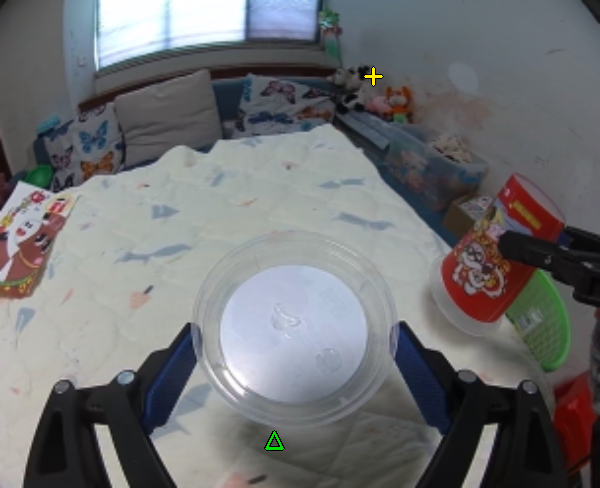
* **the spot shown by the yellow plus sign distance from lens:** 131.6 centimeters
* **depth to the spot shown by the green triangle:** 14.9 centimeters
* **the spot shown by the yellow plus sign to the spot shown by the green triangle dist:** 175.0 centimeters
